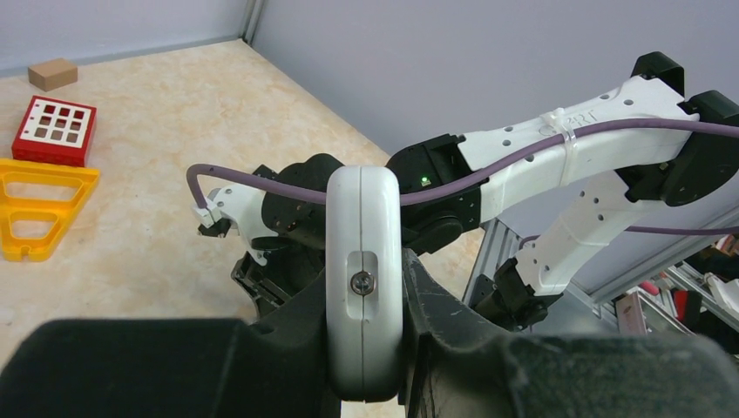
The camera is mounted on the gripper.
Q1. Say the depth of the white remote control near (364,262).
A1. 0.083 metres

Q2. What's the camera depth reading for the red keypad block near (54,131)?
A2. 0.445 metres

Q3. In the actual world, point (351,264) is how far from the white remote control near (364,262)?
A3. 0.003 metres

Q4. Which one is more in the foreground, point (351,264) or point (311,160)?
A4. point (351,264)

